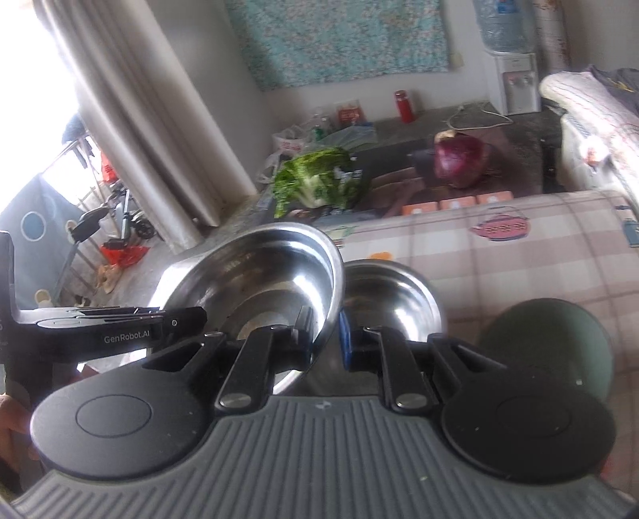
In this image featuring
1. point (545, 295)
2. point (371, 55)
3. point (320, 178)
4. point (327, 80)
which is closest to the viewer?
point (545, 295)

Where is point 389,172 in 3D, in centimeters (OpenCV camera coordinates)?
(13.1, -14.6, 57.3)

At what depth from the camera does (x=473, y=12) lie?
113.3cm

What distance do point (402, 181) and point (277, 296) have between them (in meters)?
0.410

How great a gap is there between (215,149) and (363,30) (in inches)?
43.74

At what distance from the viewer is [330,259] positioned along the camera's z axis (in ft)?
0.530

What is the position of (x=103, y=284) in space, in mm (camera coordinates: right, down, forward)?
(-1591, 281, 1721)

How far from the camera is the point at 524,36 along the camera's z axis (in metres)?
1.001

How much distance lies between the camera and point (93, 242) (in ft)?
6.115

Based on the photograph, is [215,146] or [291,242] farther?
[215,146]

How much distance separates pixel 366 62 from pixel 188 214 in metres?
1.385

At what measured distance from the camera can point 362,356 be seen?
91 mm

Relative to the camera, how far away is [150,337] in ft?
0.501

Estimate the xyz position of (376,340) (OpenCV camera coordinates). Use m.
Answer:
(0.017, 0.031, 0.093)

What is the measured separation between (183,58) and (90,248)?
66.01 inches

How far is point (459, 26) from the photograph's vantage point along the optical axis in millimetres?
1228

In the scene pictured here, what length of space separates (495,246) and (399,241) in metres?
0.119

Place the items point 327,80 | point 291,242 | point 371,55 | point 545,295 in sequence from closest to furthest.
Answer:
point 291,242 → point 545,295 → point 371,55 → point 327,80

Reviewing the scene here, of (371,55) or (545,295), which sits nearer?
(545,295)

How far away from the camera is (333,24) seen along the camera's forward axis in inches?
55.14

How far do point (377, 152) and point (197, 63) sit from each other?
1.294 metres

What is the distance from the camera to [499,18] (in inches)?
38.03

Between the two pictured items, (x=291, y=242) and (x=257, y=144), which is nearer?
(x=291, y=242)
